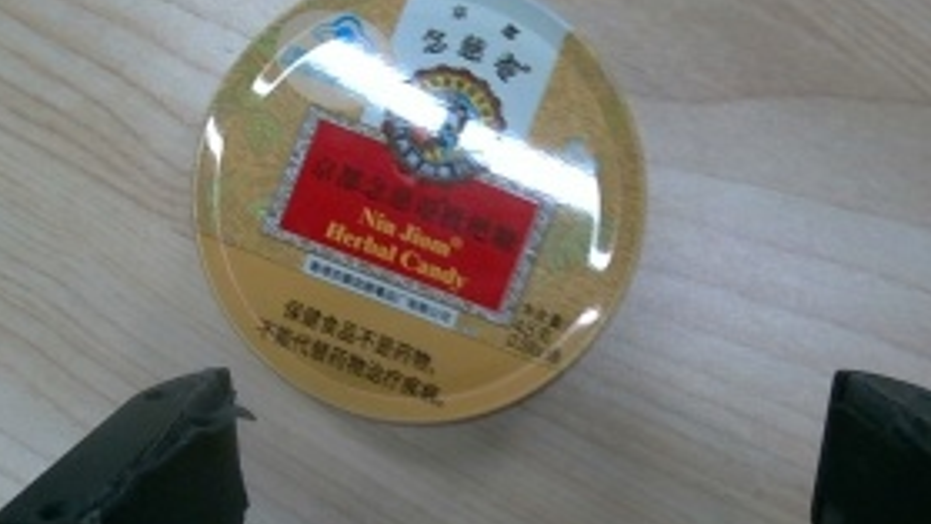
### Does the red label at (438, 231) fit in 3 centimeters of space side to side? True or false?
True.

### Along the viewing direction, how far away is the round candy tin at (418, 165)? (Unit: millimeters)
~111 millimeters.

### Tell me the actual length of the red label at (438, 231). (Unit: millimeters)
~36 millimeters.

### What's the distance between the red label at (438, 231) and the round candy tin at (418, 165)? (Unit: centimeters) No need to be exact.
~1 centimeter.

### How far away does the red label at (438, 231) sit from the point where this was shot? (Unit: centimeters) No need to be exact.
~11 centimeters.

